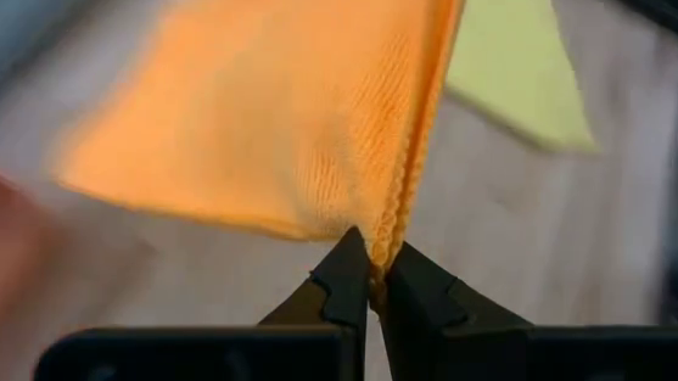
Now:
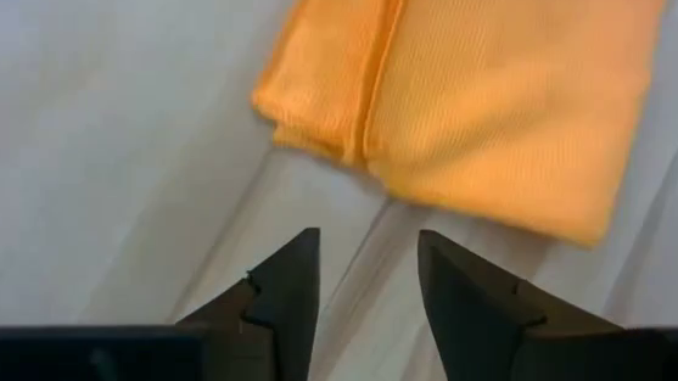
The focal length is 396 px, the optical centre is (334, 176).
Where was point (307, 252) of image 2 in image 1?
on the gripper
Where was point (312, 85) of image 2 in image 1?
hidden
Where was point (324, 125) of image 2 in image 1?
hidden
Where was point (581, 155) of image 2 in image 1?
hidden
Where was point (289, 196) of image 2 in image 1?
hidden
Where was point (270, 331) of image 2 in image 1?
on the gripper
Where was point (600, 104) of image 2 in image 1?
hidden
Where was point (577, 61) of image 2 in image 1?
hidden
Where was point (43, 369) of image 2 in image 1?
on the gripper
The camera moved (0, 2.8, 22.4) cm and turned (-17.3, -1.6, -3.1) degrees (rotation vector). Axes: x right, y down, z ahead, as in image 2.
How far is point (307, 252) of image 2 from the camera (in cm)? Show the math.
In image 1: it moves with the camera, so can't triangulate
Depth ~ 8.7 cm
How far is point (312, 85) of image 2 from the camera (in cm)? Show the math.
In image 1: hidden, so can't triangulate
Depth ~ 16.1 cm
